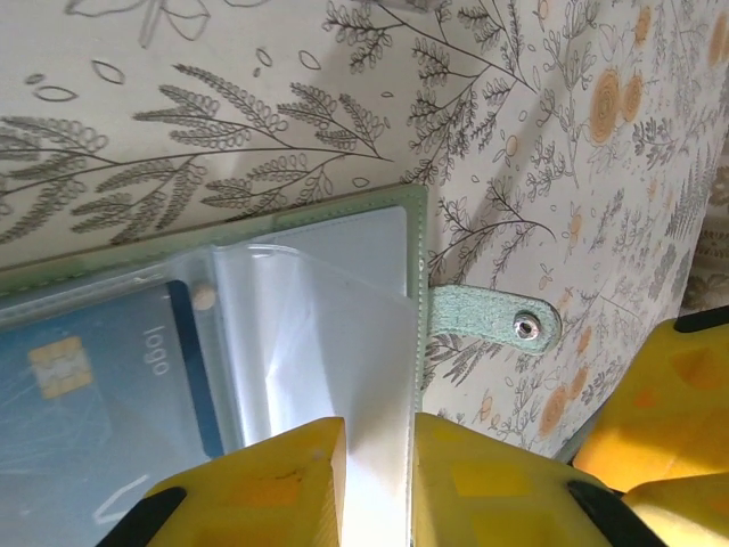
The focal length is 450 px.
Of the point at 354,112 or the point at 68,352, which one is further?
the point at 354,112

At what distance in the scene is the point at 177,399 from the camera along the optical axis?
10.2 centimetres

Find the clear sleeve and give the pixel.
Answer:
(330, 331)

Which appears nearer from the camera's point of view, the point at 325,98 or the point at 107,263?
the point at 107,263

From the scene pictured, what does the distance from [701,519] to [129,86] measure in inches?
5.03

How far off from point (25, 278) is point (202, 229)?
34 millimetres

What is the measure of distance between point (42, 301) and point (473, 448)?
3.27 inches

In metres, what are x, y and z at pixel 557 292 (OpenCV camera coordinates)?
(0.113, 0.011, 0.264)

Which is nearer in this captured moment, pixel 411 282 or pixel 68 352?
pixel 68 352

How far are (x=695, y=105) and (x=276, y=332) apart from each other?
41.6 cm

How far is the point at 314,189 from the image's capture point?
12.5 centimetres

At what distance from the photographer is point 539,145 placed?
0.20 metres

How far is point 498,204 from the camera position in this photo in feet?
0.63

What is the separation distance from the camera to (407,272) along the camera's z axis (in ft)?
0.49

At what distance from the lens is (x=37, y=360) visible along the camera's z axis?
8.1 centimetres

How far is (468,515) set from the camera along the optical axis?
0.189 ft

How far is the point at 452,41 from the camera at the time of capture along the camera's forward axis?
14.7cm

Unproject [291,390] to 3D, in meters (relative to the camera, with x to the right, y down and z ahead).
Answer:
(-0.022, 0.033, 0.128)
